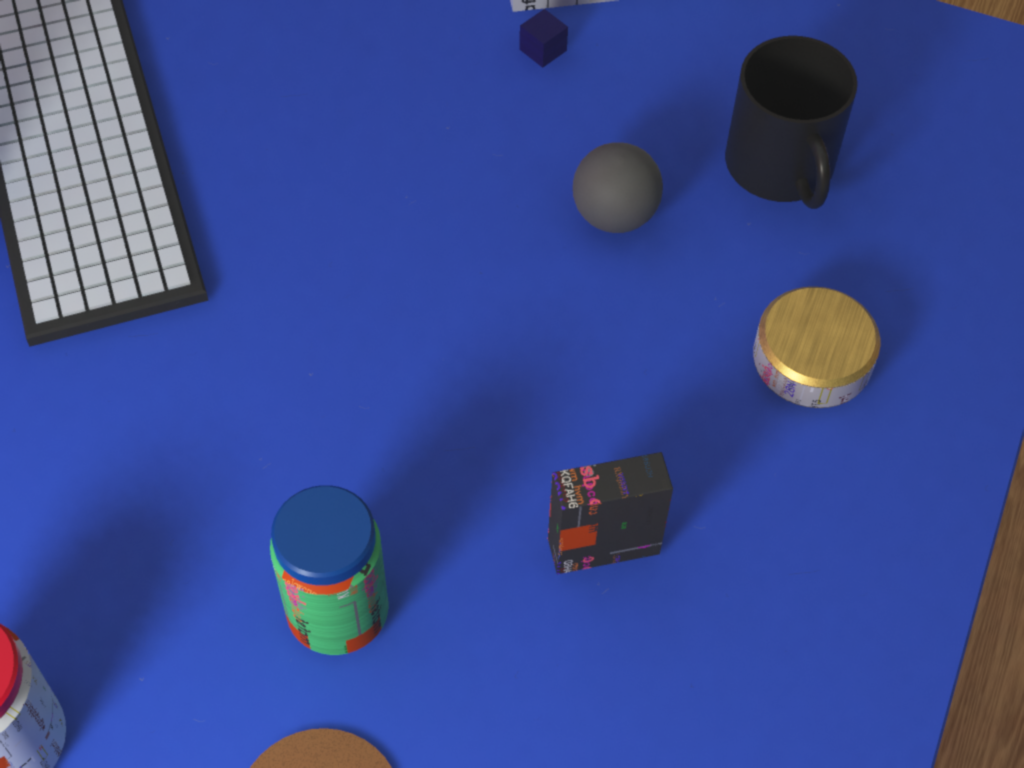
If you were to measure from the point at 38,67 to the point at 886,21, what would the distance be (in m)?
0.685

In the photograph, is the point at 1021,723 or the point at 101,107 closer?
the point at 101,107

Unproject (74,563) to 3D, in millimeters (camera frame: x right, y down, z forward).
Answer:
(-288, 118, 1074)

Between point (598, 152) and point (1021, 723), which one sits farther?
point (1021, 723)

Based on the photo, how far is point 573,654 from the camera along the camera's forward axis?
1.045 metres

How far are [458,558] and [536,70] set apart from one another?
1.433 feet

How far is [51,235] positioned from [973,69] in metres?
0.735

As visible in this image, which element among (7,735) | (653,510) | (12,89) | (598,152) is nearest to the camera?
(7,735)

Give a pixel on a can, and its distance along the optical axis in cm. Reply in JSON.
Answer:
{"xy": [816, 347], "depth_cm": 113.0}

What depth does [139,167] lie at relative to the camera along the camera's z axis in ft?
4.035

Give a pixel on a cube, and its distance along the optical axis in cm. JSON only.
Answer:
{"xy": [543, 38], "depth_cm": 129.1}

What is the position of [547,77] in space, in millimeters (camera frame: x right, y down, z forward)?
(28, -245, 1306)

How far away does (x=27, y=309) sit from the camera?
45.82 inches

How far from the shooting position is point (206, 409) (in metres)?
1.138

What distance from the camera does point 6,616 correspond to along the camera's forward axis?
1054mm

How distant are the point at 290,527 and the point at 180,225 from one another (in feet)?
1.107

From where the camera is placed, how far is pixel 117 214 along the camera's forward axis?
3.969 feet

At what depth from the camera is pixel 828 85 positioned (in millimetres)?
1231

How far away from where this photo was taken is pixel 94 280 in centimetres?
117.4
